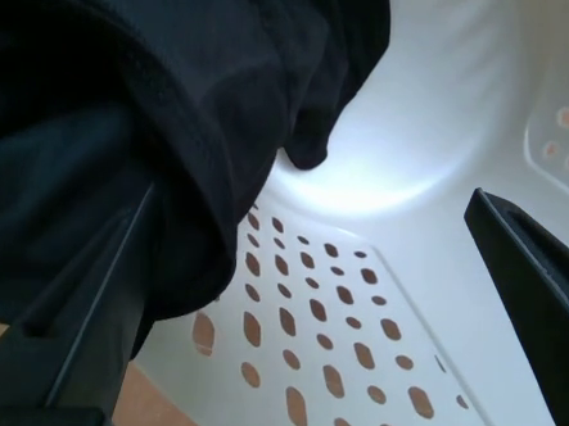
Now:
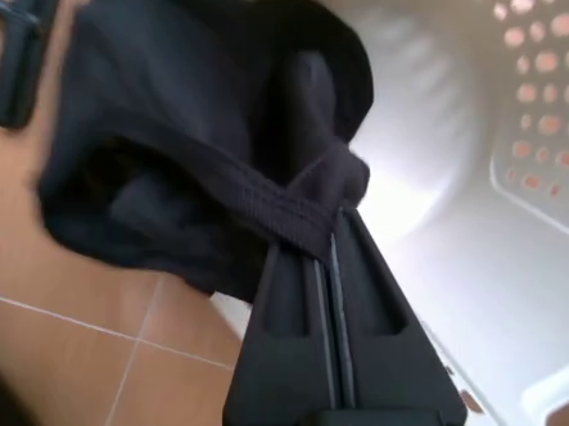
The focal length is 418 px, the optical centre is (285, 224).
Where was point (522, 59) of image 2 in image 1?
out of view
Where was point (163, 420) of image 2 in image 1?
[131, 395]
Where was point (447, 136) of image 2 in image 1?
[476, 93]
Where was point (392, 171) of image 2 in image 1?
[404, 133]
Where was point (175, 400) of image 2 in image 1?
[143, 377]
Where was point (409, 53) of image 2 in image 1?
out of view
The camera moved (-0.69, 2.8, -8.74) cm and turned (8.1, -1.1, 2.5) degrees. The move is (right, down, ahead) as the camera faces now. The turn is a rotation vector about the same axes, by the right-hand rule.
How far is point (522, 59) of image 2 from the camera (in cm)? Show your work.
In image 1: out of view, so can't triangulate
Estimated depth ≈ 42.4 cm
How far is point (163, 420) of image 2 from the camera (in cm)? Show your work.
In image 1: (131, 395)
Lens distortion: small
With the camera's turn undone = (131, 395) rotated by (-8.1, 1.1, -2.5) degrees = (139, 474)
Shift in y = 474 − 420 = 54 px
Pixels from centre = 474 − 224 = 250 px
Depth = (focal length × move down − pixels from centre × move ahead) ÷ shift = (418 × 2.8 − 250 × (-8.74)) ÷ 54 = (1170.4 − (-2185)) ÷ 54 = 3355.4 ÷ 54 = 62.1 cm
